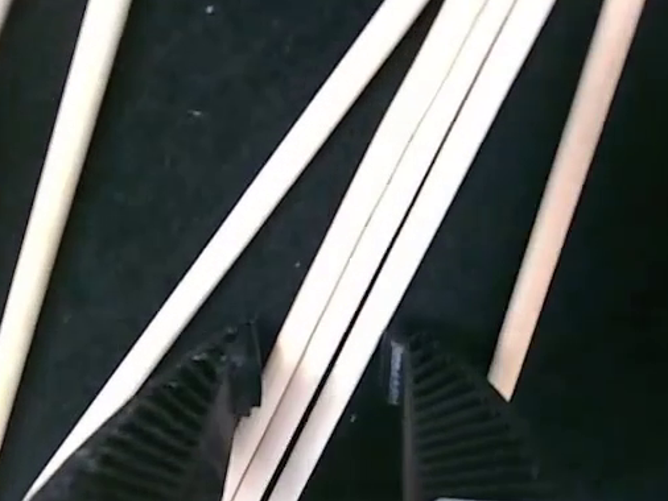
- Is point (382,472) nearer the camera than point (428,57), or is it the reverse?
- Point (428,57).
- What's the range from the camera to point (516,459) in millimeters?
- 91 millimeters.
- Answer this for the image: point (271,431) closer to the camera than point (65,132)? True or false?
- False.
